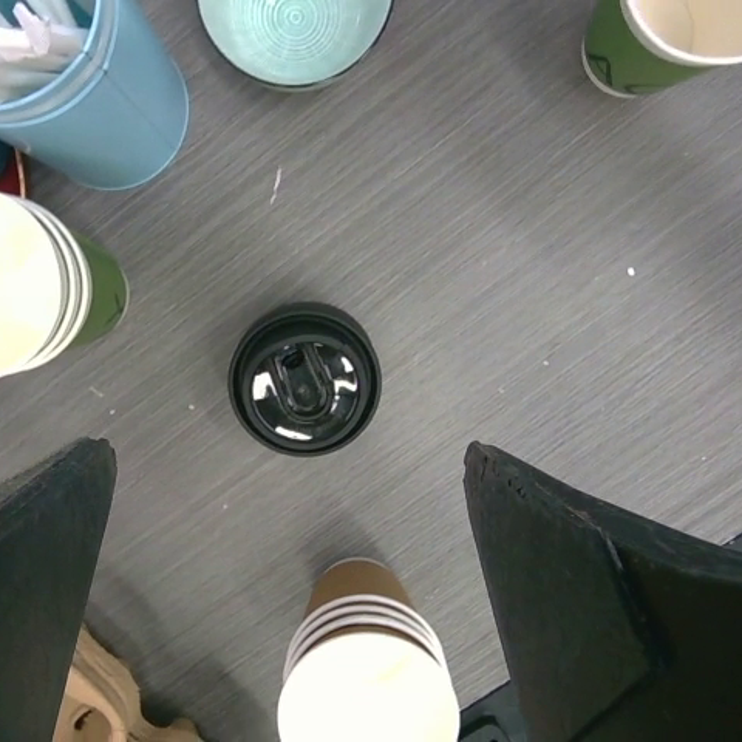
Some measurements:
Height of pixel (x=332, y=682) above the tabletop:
131 mm.
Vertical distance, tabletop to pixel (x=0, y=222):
140 mm.
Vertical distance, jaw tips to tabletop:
264 mm.
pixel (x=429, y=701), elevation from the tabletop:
130 mm.
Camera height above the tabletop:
411 mm.
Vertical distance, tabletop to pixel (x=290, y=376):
73 mm.
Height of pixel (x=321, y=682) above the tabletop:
131 mm.
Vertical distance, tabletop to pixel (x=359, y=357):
74 mm.
